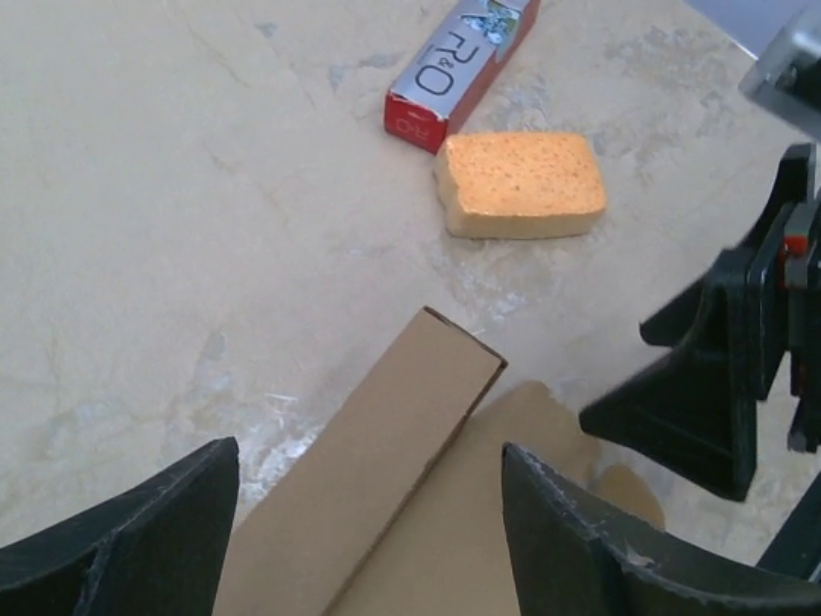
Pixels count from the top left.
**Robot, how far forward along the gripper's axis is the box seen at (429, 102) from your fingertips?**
32 cm

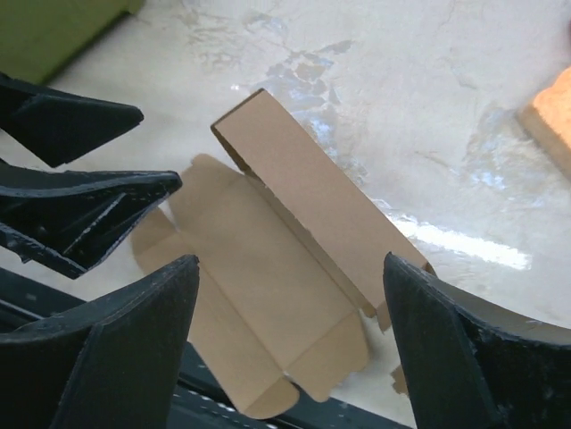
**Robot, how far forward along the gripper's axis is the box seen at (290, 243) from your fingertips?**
12 cm

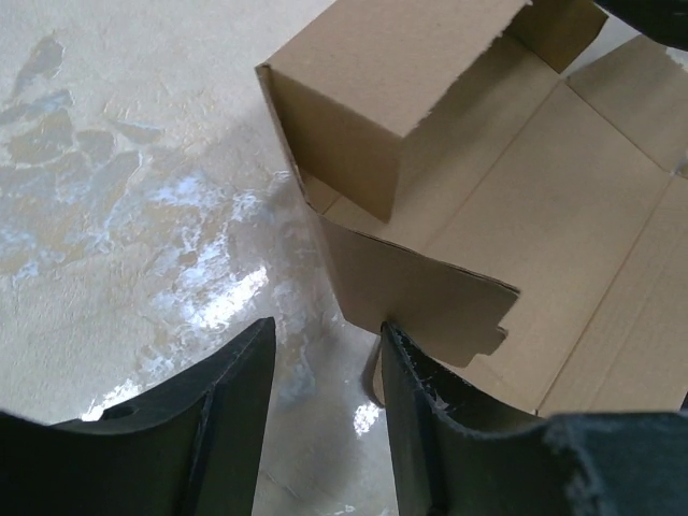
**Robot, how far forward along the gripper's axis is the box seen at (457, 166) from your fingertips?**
11 cm

